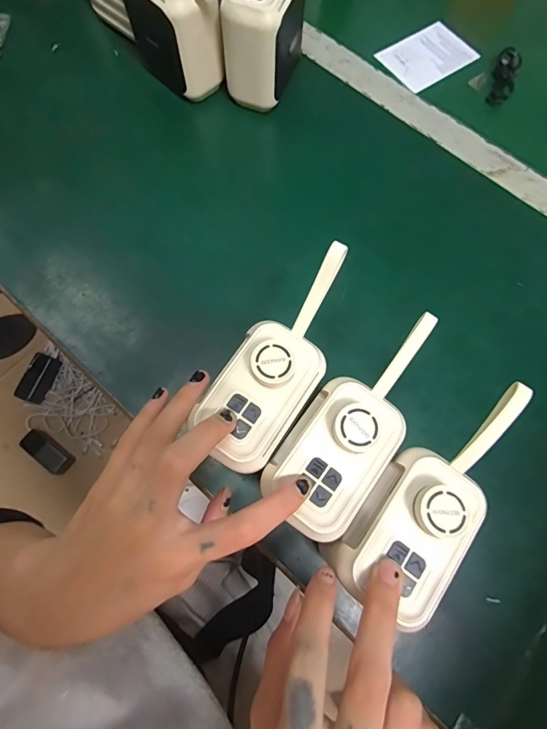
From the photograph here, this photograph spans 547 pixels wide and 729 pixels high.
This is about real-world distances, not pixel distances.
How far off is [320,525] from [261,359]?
0.303 ft

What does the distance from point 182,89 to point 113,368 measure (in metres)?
0.294

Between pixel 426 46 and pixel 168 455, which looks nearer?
pixel 168 455

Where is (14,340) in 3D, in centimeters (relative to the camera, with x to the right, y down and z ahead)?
(-76.3, -7.0, 110.4)

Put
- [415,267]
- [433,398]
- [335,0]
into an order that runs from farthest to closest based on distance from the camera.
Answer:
1. [335,0]
2. [415,267]
3. [433,398]

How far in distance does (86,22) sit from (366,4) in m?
0.513

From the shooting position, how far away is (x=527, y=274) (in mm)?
338

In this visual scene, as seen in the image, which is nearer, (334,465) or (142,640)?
(334,465)

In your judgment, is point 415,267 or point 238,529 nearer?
point 238,529

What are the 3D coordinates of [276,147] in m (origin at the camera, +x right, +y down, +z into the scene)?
(0.003, -0.231, 0.398)

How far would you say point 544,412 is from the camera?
0.307m

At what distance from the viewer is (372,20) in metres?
0.668

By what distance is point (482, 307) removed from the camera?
327 millimetres

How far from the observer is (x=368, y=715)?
0.149 m

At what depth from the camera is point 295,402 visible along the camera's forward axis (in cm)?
21.4

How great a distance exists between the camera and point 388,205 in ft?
1.208

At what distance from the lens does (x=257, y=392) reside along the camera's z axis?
212mm

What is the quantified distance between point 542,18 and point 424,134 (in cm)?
45.7

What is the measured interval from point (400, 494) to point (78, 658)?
194 mm

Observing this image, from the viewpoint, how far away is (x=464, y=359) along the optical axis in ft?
1.023

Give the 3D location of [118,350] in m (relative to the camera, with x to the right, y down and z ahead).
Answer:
(-0.129, -0.012, 0.311)

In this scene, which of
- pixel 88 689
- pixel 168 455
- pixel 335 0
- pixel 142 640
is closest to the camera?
pixel 168 455

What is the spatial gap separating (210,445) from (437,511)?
11.7cm
